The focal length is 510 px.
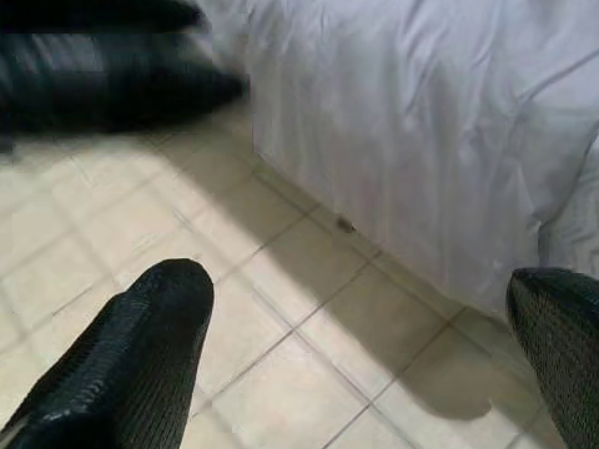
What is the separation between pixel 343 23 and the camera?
1.806 feet

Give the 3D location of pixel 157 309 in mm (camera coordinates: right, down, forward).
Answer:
(-21, 13, 77)

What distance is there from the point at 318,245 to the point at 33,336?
0.575 m

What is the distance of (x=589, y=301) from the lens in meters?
0.074

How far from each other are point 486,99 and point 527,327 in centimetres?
45.1

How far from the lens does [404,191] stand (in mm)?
654

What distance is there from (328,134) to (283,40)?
0.415 feet

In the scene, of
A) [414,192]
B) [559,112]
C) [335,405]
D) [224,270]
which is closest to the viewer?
[559,112]

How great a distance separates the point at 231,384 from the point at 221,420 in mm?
60

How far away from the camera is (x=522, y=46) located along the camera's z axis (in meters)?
0.476

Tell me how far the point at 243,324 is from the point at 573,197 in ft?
1.976

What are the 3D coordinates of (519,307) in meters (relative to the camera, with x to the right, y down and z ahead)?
(0.043, 0.016, 0.096)

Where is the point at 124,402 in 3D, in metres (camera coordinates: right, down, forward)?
(-0.021, 0.022, 0.062)

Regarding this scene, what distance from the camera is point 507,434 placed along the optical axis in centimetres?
70.2

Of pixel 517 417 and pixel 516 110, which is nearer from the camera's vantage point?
pixel 516 110

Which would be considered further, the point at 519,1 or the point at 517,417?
the point at 517,417

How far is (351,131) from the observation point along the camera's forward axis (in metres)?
0.632

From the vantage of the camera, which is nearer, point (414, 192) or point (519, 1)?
point (519, 1)

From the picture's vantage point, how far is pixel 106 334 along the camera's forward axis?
0.230ft

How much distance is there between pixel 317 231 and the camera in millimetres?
983

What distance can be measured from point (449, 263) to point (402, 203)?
100 mm

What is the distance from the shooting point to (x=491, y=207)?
1.810 ft

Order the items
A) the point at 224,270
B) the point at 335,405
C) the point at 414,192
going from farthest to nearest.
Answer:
the point at 224,270
the point at 335,405
the point at 414,192
